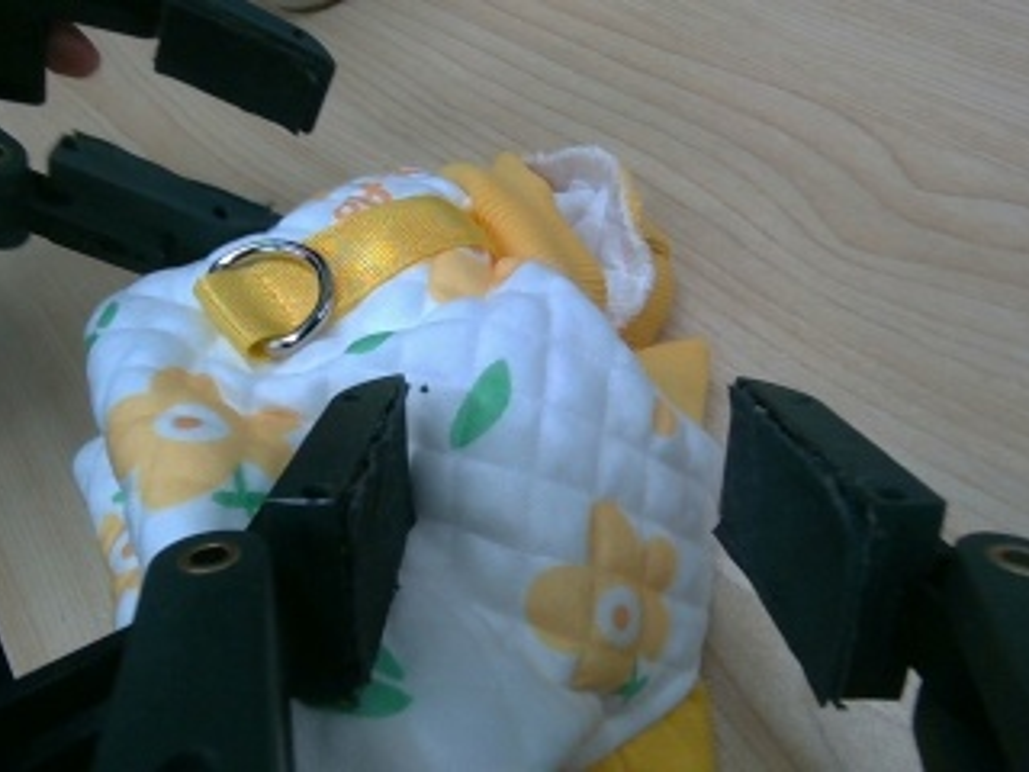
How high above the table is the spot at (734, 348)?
Its height is 0.0 inches.

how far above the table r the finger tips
The tips are 2.0 inches up.

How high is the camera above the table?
It's 6.0 inches up.

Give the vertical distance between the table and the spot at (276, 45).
Its height is 2.5 inches.

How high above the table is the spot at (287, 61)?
It's 2.4 inches up.

